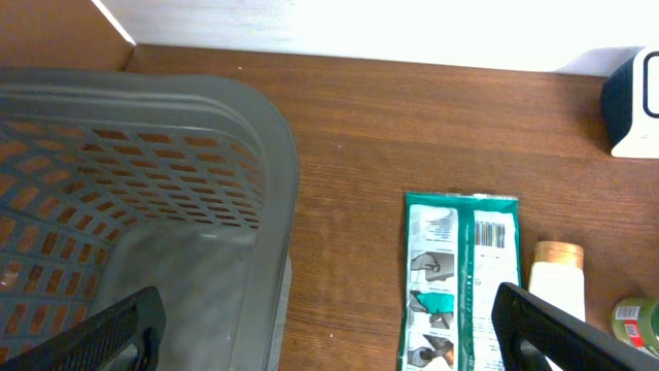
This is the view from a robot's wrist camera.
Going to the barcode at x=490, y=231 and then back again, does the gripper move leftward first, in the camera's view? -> No
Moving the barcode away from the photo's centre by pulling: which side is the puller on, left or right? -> Right
